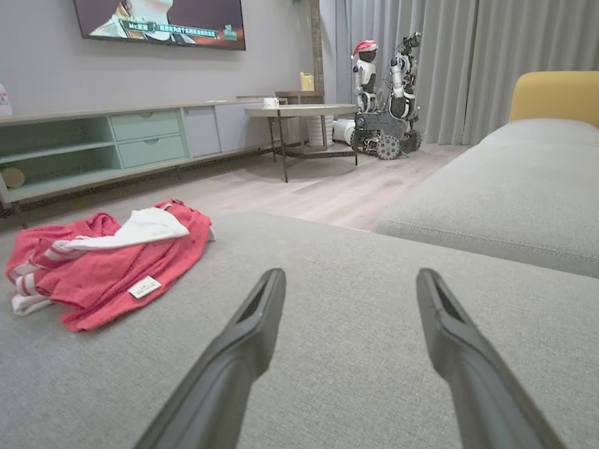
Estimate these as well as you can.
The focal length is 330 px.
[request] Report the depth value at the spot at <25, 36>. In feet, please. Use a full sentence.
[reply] Seen from the camera, the spot at <25, 36> lies at a depth of 6.2 ft.
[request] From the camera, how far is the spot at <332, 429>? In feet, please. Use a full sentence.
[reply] Seen from the camera, the spot at <332, 429> lies at a depth of 0.6 ft.
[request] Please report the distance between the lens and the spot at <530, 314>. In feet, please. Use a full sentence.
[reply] The spot at <530, 314> has a depth from the camera of 0.8 ft.
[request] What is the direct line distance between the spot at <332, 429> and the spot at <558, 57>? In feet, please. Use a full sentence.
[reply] The segment joining the spot at <332, 429> and the spot at <558, 57> has a length of 12.1 ft.
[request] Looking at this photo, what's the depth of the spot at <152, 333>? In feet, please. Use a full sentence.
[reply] The distance between the camera and the spot at <152, 333> comes out to 1.0 ft.
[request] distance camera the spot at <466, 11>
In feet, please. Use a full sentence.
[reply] The distance between the camera and the spot at <466, 11> comes out to 9.9 ft.
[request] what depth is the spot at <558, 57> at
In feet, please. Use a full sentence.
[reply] Relative to the camera, the spot at <558, 57> sits at a depth of 8.7 ft.
